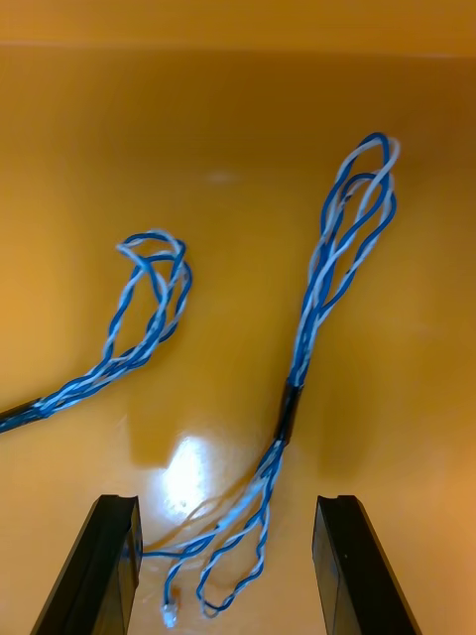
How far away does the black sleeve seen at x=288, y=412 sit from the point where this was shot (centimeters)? 10.8cm
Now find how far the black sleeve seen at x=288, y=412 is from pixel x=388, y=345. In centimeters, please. 3.2cm
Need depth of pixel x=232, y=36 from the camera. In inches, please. 3.4in
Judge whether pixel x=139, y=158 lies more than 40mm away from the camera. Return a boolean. true
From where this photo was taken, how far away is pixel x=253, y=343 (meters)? 0.105m
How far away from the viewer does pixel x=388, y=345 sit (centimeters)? 10.4cm
